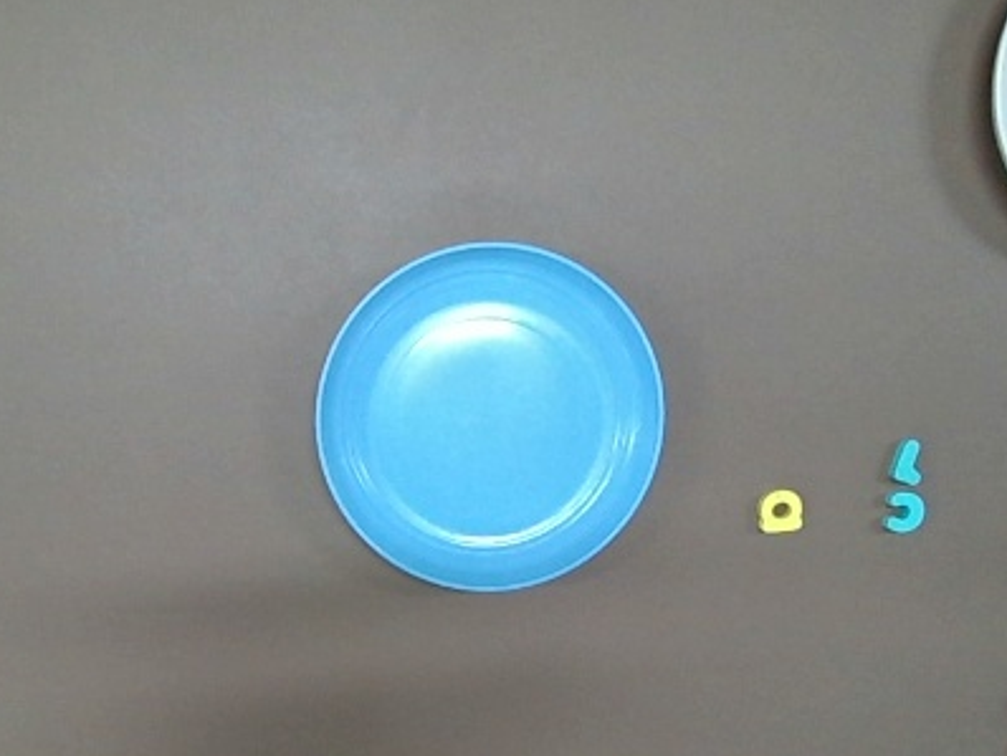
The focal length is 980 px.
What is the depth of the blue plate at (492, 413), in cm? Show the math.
True size ≈ 19.7 cm
Opposite edges: (490, 243), (490, 592)
Size in the image = 592 - 243 = 349 px
Depth = focal length * true size / size in the image = 980 * 19.7 / 349 = 55.3 cm
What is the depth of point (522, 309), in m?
0.56
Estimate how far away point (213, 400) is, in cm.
57.2
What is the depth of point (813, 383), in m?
0.58
